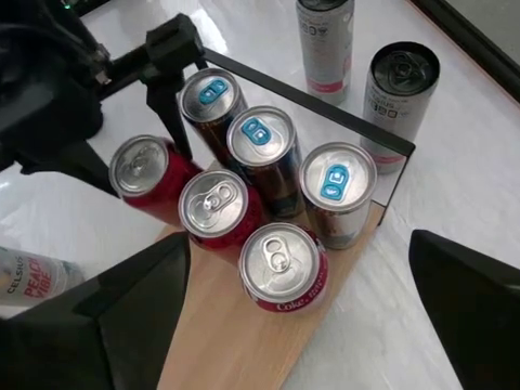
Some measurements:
For the can near (283, 263), the width is 60 millimeters.
The estimated depth of the red canned beverage near (151, 171) from the camera is 281 millimeters.
The distance between the lens and the can near (283, 263) is 238 millimeters.
The real-world distance between the red canned beverage near (151, 171) and the can near (283, 263) is approximately 129 millimeters.
